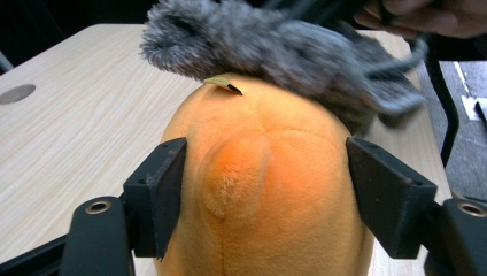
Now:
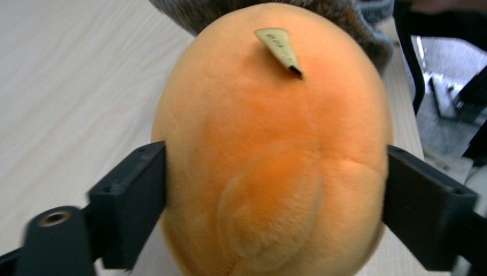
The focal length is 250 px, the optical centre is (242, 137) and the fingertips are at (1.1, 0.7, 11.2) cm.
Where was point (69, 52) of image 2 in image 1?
[99, 119]
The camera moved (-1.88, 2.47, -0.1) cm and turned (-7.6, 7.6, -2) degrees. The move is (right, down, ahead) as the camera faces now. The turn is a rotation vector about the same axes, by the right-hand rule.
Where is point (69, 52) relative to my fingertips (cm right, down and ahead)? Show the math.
Match in image 1: (99, 119)
Lens distortion: small
Corrected for the turn = (99, 119) rotated by (7.6, -7.6, 2) degrees = (49, 76)
Shift in y = 76 − 52 = 24 px
Pixels from centre = 76 − 137 = -61 px
Depth = (focal length × move down − pixels from centre × move ahead) ÷ shift = (250 × 2.47 − (-61) × (-0.1)) ÷ 24 = (617.5 − 6.1) ÷ 24 = 611.4 ÷ 24 = 25.5 cm
Right of the camera ≈ -17.9 cm
Down from the camera ≈ -8.8 cm
Offset = (right, down, depth) − fingertips = (-17.9, -8.8, 25.5) − (1.1, 0.7, 11.2) = (-19.0, -9.5, 14.3) cm
Between the fingers? no
